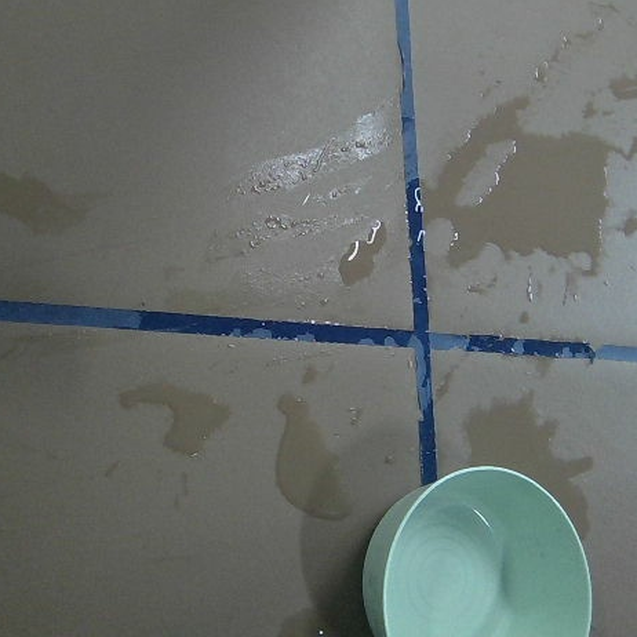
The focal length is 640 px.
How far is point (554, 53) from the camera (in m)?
0.462
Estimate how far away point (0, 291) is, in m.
0.299
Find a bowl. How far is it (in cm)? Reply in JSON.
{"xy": [477, 554], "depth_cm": 34.9}
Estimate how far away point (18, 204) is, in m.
0.310
